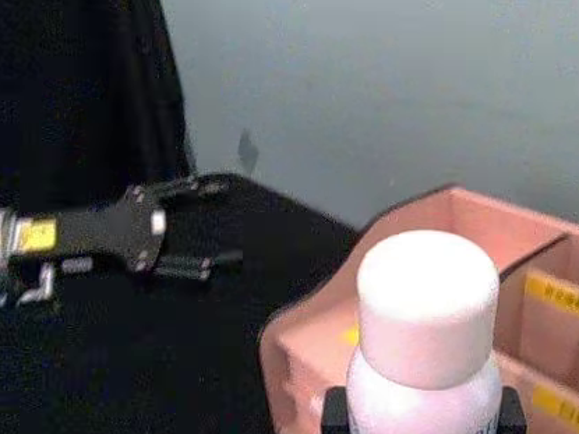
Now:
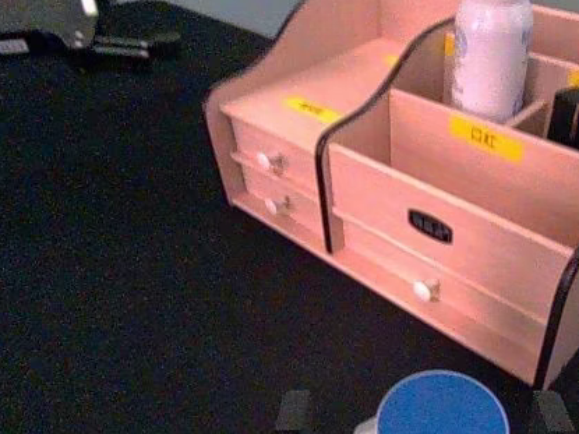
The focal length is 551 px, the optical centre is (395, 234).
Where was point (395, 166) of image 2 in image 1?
hidden
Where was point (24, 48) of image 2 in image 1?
[88, 265]
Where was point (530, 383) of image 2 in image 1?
out of view
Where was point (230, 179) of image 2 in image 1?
[279, 408]
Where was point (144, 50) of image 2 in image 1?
[204, 271]
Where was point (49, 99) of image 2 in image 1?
[114, 283]
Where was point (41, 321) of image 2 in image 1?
out of view
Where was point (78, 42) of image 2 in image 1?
[141, 264]
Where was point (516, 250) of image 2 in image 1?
out of view
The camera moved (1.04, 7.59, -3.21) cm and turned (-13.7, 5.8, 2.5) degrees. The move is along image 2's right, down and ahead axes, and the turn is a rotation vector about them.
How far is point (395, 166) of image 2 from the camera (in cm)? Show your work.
In image 1: hidden, so can't triangulate
Depth by eye ≈ 38.2 cm
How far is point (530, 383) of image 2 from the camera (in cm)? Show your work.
In image 1: out of view, so can't triangulate
Depth by eye ≈ 29.7 cm
